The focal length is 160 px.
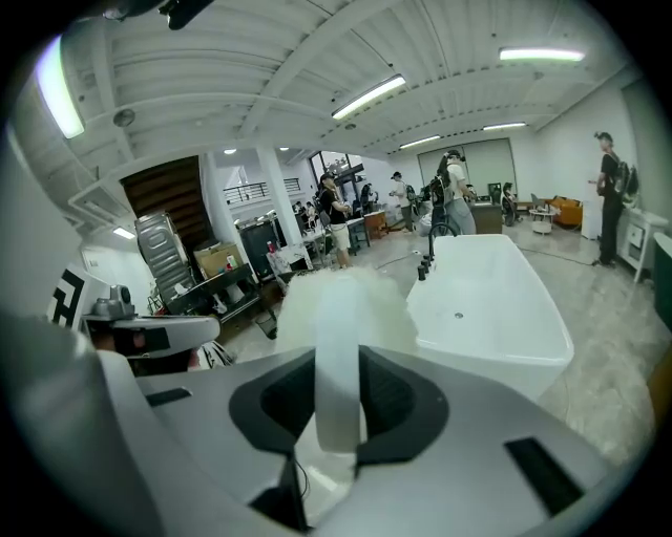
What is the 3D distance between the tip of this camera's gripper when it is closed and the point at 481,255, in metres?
1.831

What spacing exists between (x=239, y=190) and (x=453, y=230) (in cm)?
886.0

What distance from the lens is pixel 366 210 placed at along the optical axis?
5.397 m

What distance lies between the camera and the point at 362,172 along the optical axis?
21.122 ft

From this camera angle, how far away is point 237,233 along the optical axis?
215.1 cm

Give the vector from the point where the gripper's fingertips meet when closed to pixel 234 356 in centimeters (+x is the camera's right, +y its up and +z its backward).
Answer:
(-120.3, -93.0, -138.2)

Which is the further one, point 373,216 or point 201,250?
point 373,216

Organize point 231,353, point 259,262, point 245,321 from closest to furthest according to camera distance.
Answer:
point 231,353, point 245,321, point 259,262

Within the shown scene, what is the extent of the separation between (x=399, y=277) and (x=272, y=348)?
6.033 feet

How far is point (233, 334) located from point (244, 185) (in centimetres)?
768.9

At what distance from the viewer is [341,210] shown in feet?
7.354

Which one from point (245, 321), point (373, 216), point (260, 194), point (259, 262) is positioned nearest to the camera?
point (245, 321)

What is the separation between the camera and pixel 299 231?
107.90 inches

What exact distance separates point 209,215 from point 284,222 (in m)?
2.126

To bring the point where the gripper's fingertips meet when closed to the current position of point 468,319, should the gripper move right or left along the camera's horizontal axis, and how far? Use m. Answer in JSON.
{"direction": "right", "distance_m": 1.000}

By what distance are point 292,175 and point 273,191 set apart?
7385 mm

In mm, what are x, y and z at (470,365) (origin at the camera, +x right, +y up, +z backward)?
(444, -325, -400)

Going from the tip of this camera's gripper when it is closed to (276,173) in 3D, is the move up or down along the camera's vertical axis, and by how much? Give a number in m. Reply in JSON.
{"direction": "up", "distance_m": 1.679}

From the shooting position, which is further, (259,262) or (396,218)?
(396,218)

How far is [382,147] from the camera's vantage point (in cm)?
443.1

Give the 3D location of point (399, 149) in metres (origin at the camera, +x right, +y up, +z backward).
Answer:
(2.269, 4.661, -5.032)

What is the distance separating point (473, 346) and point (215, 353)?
2.135m

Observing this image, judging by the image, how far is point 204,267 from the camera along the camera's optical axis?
5.379 feet

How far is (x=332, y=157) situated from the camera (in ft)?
21.843

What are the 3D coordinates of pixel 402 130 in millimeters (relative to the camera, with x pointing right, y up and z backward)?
(1655, 3732, -3254)

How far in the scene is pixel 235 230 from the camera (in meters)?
2.121
